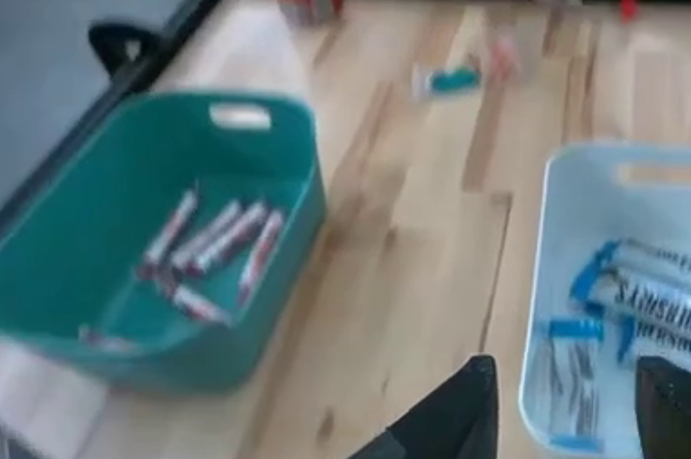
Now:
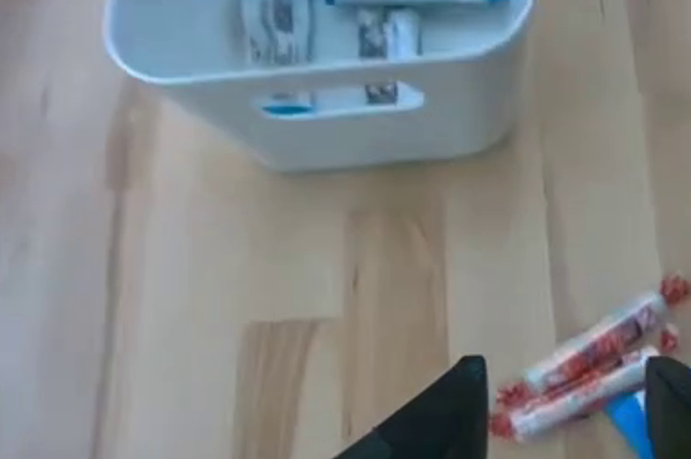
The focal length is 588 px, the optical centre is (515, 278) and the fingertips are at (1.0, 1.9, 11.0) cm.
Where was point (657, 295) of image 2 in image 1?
out of view
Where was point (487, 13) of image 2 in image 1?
out of view
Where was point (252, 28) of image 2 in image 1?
[563, 373]
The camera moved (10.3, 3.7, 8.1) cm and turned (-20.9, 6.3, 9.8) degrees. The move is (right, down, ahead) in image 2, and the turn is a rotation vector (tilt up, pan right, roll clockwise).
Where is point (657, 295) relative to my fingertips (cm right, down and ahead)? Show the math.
Same point in image 1: out of view, so can't triangulate
Estimated depth ≈ 23.1 cm
Right of the camera = (x − centre x) × depth ÷ focal length = (657 − 515) × 23.1 ÷ 588 = 5.6 cm
Down from the camera = (y − centre y) × depth ÷ focal length = (295 − 278) × 23.1 ÷ 588 = 0.7 cm
Offset = (right, down, depth) − fingertips = (5.6, 0.7, 23.1) − (1.0, 1.9, 11.0) = (4.6, -1.2, 12.1) cm
Between the fingers? no
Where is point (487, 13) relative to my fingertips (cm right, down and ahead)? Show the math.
Same point in image 1: out of view, so can't triangulate
Estimated depth ≈ 26.1 cm
Right of the camera = (x − centre x) × depth ÷ focal length = (487 − 515) × 26.1 ÷ 588 = -1.2 cm
Down from the camera = (y − centre y) × depth ÷ focal length = (13 − 278) × 26.1 ÷ 588 = -11.8 cm
Offset = (right, down, depth) − fingertips = (-1.2, -11.8, 26.1) − (1.0, 1.9, 11.0) = (-2.2, -13.7, 15.1) cm
Between the fingers? no
